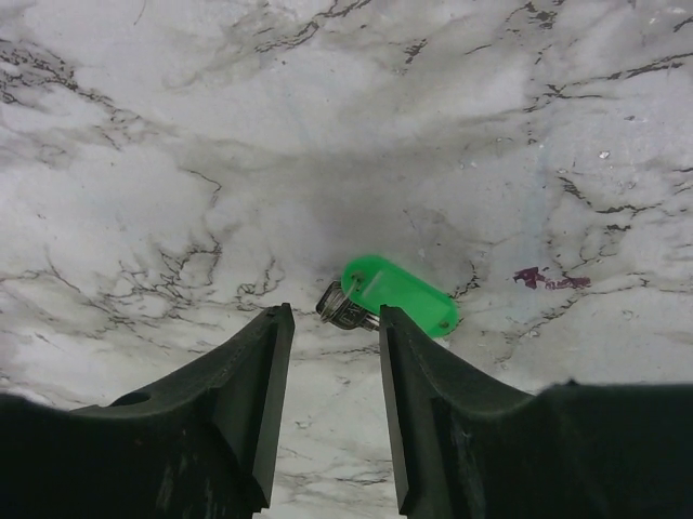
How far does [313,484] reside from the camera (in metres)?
0.256

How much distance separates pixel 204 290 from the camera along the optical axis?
0.621ft

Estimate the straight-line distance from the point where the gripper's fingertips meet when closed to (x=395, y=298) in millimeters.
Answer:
27

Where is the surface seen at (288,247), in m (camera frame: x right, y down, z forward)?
(-0.024, -0.006, 0.167)

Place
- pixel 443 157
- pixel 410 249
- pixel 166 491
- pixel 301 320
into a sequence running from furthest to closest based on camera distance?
pixel 301 320
pixel 410 249
pixel 443 157
pixel 166 491

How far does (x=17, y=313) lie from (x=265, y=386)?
0.195 meters

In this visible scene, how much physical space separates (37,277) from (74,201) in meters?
0.060

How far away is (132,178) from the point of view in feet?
0.545

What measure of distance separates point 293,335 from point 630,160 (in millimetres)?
142

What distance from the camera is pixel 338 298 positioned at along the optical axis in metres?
0.173

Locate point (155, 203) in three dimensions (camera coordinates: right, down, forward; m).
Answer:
(-0.078, -0.024, 0.170)

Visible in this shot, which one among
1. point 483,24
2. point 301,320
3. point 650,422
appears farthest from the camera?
point 301,320

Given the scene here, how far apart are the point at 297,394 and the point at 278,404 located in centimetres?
7.9

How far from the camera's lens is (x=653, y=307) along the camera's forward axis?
0.483 feet

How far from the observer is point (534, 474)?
0.121 feet

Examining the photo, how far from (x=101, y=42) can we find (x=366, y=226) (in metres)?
0.109

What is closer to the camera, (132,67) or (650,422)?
(650,422)

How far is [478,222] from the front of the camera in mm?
145

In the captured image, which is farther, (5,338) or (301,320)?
(5,338)

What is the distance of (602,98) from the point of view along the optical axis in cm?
11.7

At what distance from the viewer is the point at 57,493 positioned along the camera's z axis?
41mm

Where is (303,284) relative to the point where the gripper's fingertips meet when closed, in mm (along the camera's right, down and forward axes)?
(-13, -10, 26)

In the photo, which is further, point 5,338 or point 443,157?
point 5,338

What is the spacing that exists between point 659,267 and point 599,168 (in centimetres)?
4.2

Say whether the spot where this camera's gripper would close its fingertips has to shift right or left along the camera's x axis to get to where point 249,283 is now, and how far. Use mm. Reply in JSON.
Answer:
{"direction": "left", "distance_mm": 37}

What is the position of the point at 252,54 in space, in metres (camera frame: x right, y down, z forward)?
(-0.030, -0.065, 0.132)

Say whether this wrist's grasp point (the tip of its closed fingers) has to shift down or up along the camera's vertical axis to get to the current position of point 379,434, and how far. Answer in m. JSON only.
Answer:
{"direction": "down", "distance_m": 0.068}
